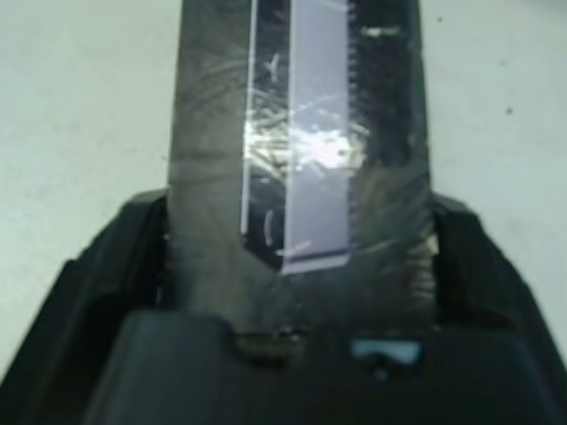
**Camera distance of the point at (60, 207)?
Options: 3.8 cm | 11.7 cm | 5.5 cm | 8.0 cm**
11.7 cm

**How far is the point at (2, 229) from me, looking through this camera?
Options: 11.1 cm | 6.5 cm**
11.1 cm

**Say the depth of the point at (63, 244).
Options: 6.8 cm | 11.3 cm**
11.3 cm

